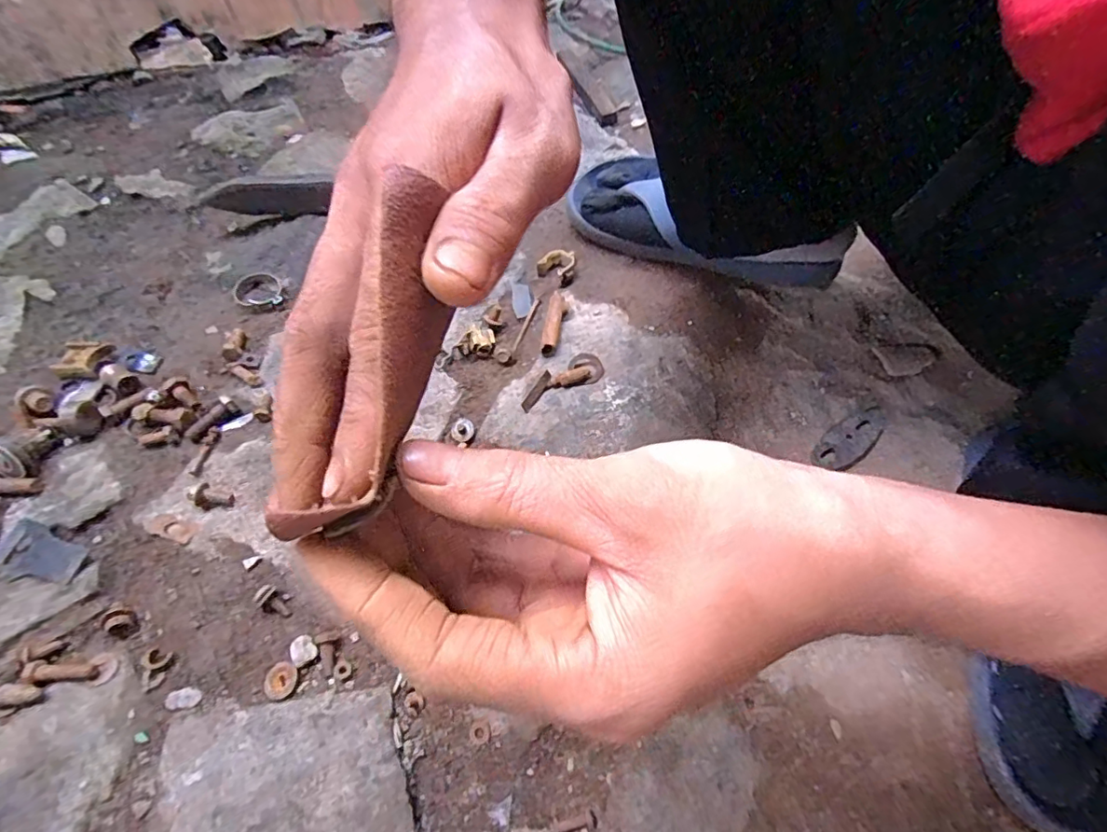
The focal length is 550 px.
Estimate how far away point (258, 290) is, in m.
0.472
